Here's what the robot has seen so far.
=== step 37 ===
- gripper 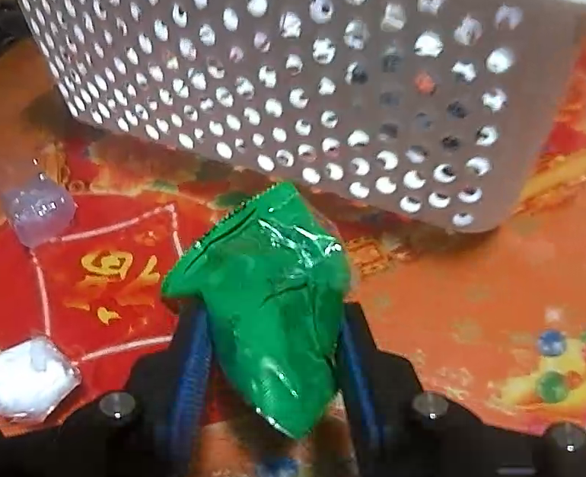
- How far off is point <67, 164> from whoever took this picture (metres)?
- 0.257 m
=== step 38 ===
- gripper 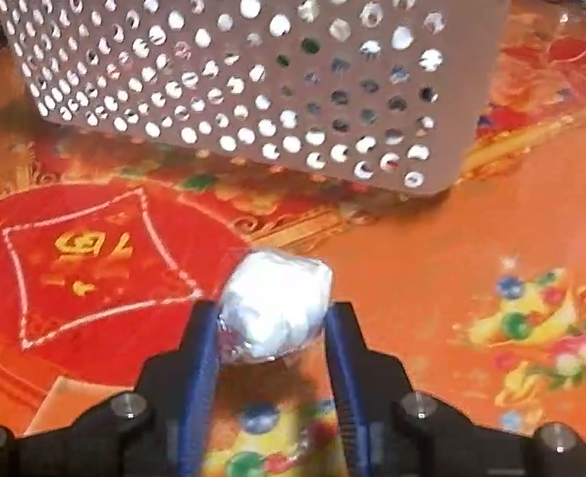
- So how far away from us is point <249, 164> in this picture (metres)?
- 0.249 m
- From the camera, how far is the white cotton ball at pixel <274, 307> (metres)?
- 0.115 m
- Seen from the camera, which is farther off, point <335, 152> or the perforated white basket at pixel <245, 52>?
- Point <335, 152>
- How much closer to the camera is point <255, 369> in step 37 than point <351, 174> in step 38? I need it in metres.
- 0.103 m
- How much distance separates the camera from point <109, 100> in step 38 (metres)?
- 0.232 m
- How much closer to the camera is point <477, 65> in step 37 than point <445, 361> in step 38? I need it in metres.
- 0.038 m
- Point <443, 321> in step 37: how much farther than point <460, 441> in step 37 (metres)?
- 0.111 m
